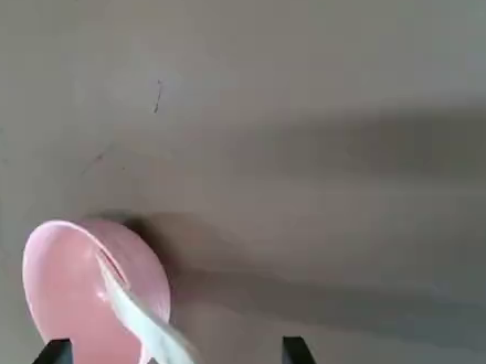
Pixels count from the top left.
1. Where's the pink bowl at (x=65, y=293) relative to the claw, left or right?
Left
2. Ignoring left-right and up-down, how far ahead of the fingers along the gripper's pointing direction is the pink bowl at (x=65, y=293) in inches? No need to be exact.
Approx. 7 inches
